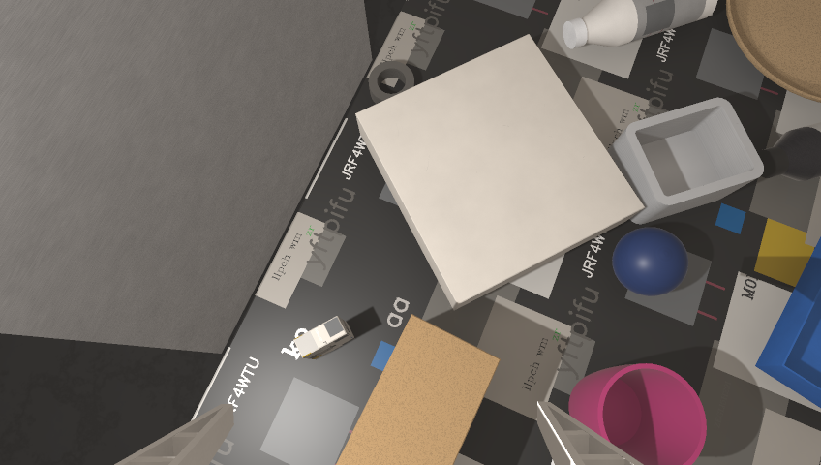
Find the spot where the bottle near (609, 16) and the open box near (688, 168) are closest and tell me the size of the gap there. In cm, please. 10.7 cm
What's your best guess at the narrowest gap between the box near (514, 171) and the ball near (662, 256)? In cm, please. 1.3 cm
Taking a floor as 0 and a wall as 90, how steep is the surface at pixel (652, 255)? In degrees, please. 20 deg
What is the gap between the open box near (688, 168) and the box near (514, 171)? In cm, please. 0.5 cm
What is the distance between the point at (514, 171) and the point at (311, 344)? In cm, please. 25.3 cm
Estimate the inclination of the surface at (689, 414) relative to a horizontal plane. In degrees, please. 89 deg
